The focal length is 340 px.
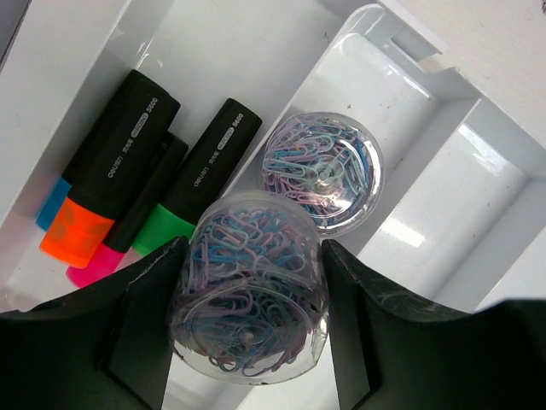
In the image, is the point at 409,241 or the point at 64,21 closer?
the point at 64,21

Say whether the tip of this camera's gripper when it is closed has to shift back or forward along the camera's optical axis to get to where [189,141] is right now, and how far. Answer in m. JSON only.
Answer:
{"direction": "forward", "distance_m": 0.048}

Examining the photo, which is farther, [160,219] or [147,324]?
[160,219]

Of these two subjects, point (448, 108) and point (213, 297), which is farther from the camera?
point (448, 108)

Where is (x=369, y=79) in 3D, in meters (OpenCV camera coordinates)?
(0.061, -0.076, 0.196)

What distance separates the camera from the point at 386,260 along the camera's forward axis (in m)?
0.22

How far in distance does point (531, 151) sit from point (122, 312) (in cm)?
22.2

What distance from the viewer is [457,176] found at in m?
0.21

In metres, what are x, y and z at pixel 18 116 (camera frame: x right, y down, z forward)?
(-0.142, -0.052, 0.190)

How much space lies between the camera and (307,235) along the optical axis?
0.13 m

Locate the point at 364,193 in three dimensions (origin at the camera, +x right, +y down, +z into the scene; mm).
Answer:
(49, -7, 166)

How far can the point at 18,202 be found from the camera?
0.588 ft

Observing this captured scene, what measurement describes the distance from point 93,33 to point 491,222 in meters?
0.27

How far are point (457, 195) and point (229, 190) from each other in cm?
14.5

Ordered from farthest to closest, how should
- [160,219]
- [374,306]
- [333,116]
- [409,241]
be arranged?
[409,241] > [160,219] > [333,116] > [374,306]

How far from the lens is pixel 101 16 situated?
0.18m

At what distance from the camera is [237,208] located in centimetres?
13.2

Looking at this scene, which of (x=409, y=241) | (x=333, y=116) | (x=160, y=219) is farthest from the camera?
(x=409, y=241)

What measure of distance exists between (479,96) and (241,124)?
0.415ft

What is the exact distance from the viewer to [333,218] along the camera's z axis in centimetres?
16.7

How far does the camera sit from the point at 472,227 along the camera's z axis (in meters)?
0.22

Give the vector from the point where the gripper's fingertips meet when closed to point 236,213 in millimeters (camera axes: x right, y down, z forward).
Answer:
(-6, -15, -19)

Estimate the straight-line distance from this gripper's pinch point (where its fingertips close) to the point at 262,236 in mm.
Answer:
30

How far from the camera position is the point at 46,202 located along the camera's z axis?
0.19 m

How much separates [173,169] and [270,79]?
0.251 feet

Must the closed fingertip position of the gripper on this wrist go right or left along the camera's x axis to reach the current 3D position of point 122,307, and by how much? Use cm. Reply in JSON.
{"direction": "left", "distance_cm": 2.7}

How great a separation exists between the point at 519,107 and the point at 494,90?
0.02 m
